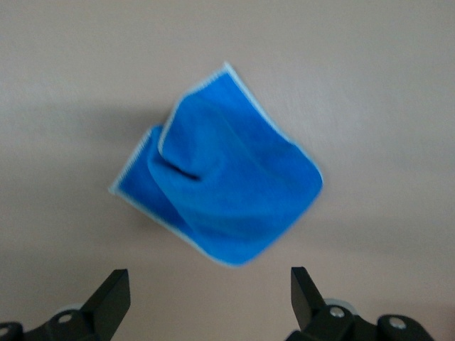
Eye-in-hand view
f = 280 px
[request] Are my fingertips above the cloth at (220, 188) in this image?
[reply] No.
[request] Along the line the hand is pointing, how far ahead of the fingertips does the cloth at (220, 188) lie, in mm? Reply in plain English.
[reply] Counting only the direction the gripper points, the cloth at (220, 188) is ahead of the jaw tips by 84 mm.
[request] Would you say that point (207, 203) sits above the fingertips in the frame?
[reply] Yes.
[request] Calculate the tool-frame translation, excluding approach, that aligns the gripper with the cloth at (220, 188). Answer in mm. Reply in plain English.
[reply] The alignment correction needed for the cloth at (220, 188) in the gripper's own frame is 4 mm right and 35 mm up.
